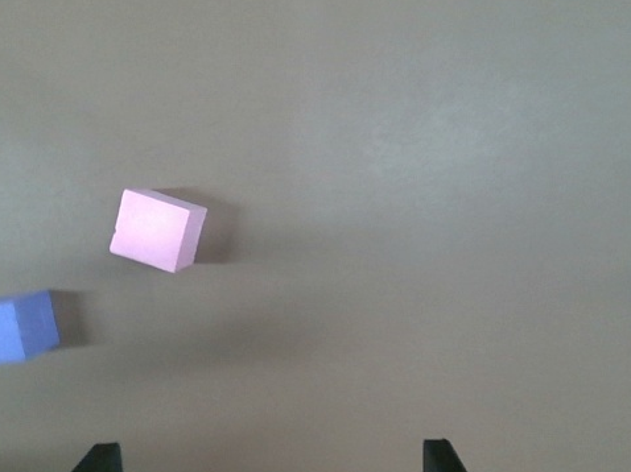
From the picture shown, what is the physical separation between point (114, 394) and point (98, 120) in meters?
0.289

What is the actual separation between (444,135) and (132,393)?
1.373ft

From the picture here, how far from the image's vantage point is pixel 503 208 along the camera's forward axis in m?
0.495

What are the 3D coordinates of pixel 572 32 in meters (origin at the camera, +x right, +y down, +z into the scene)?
(0.234, -0.186, 0.476)

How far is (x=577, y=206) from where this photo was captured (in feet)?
1.610

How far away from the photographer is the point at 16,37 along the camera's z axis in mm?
509

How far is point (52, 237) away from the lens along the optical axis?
0.528 metres

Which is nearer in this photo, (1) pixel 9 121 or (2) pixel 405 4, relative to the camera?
(2) pixel 405 4

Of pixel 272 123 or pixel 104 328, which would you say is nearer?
pixel 272 123

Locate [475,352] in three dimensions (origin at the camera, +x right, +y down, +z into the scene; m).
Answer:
(0.161, 0.118, 0.511)

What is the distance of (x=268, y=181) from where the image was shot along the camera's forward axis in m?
0.507

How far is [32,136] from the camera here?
0.518 m

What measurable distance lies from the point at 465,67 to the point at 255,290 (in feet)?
0.967

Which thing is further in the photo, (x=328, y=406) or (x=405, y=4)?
(x=328, y=406)

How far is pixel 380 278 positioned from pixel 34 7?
43.3cm

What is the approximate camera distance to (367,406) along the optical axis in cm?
52.3

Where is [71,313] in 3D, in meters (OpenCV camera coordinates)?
(-0.259, 0.082, 0.534)

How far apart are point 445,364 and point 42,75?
0.498 m

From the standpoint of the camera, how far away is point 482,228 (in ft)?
1.636

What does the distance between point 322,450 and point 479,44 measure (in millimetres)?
433

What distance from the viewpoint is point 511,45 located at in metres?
0.481
